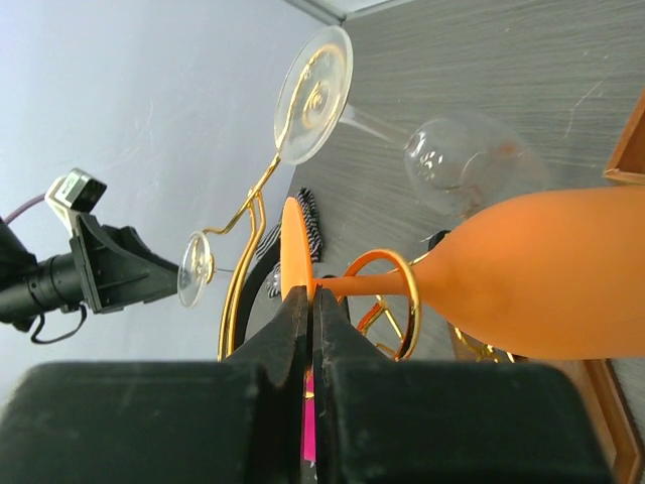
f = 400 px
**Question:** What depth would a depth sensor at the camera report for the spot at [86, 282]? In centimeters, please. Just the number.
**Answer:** 38.9

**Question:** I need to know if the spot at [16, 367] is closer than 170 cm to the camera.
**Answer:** yes

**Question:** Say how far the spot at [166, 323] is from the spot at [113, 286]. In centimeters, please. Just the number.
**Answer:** 54.6

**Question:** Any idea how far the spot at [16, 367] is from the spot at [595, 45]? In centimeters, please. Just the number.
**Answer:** 106.1

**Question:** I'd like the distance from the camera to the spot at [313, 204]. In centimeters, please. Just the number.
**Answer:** 74.2

